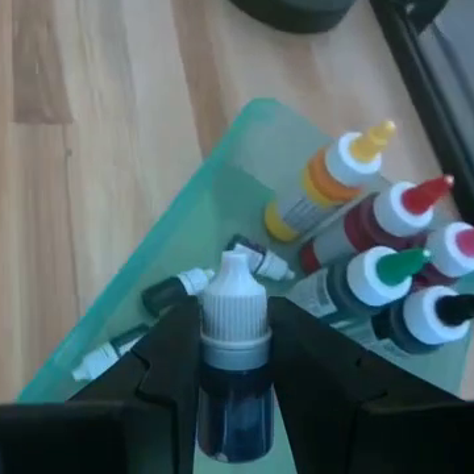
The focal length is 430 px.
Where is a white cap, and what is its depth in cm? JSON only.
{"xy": [429, 329], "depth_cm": 20.7}
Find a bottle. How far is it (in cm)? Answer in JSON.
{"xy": [344, 165], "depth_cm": 23.1}
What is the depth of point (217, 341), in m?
0.094
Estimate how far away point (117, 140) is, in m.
0.311
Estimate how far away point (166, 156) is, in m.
0.316
